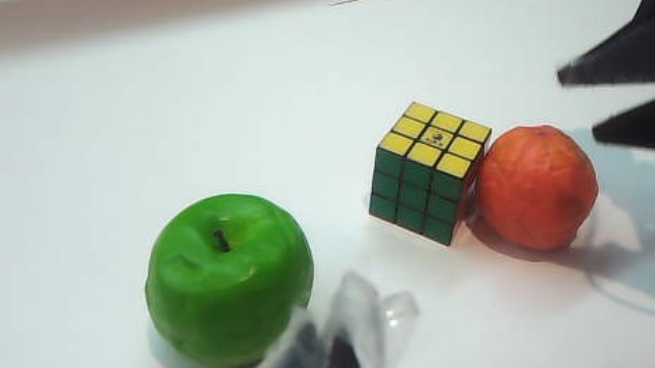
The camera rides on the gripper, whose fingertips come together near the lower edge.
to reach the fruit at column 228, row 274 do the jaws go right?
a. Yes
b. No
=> b
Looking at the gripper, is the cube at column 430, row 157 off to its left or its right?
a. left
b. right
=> b
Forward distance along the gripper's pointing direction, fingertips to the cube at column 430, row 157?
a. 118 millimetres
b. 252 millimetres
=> b
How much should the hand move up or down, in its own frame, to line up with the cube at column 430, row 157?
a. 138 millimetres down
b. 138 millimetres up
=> a
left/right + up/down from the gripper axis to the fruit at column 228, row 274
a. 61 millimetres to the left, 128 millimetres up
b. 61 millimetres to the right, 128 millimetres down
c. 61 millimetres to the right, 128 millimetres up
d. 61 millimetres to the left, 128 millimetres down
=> d
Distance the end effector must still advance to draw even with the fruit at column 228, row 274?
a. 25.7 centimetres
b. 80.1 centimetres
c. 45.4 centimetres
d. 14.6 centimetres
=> d
